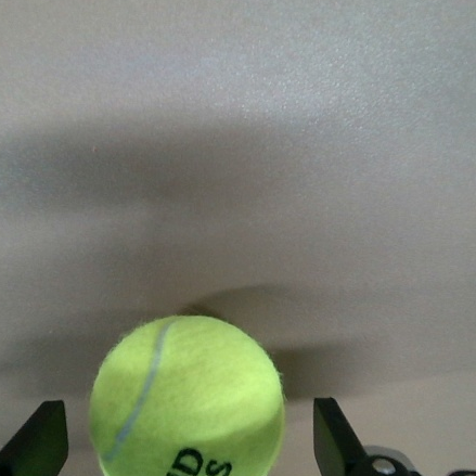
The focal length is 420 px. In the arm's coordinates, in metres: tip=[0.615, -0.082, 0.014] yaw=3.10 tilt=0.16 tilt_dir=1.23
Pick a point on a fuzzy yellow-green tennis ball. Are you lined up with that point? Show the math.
Fuzzy yellow-green tennis ball: at (187, 412)
Where the gripper would land: (190, 409)
Offset right in the image ≈ 0.003 m
Offset up in the image ≈ 0.023 m
Image right, in the arm's axes = (cos(yaw), sin(yaw)) = (cos(3.10), sin(3.10)) = (-0.999, 0.042)
Image up, in the arm's axes = (-sin(yaw), cos(yaw)) = (-0.042, -0.999)
Move = offset right × image right + offset up × image up = 0.003 × (-0.999, 0.042) + 0.023 × (-0.042, -0.999) = (-0.004, -0.023) m
Target = tip + move = (0.615, -0.082) + (-0.004, -0.023) = (0.611, -0.105) m
Length of the move = √((-0.004)² + (-0.023)²) = 0.023 m
Lined up (within 0.02 m)? 0.023 ≥ 0.02, so no
